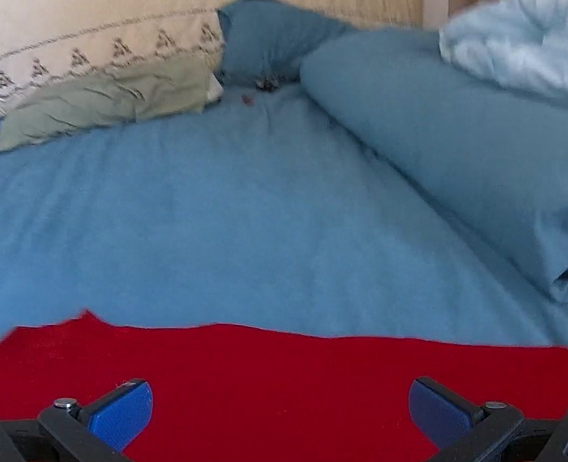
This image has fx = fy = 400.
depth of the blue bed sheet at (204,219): 50 cm
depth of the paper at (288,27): Not in frame
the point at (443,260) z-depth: 41 cm
